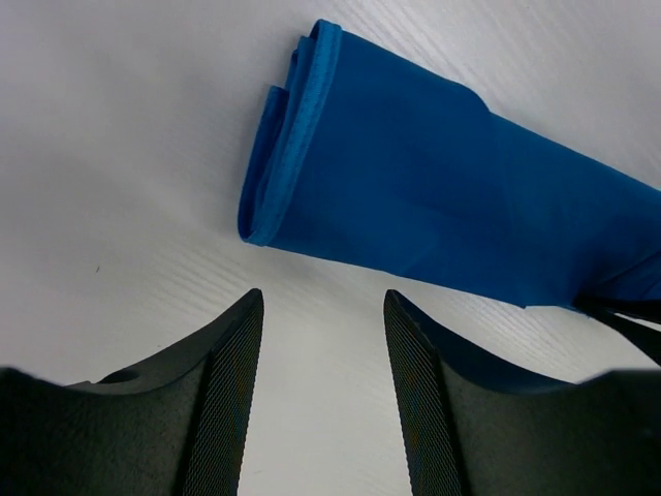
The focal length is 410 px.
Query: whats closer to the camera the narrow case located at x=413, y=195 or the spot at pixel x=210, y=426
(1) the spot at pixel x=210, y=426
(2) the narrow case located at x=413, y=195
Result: (1) the spot at pixel x=210, y=426
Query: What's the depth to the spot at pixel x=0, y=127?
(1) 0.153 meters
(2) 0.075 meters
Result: (1) 0.153 meters
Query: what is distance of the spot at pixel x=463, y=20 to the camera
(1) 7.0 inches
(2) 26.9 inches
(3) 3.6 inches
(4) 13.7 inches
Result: (1) 7.0 inches
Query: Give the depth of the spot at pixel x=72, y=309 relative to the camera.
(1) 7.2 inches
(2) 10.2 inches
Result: (1) 7.2 inches
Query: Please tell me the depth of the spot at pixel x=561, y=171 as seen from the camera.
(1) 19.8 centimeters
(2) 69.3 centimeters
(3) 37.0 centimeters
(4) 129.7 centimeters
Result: (1) 19.8 centimeters
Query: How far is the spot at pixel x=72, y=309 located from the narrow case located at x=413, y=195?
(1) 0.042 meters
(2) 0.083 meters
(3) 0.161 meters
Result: (3) 0.161 meters
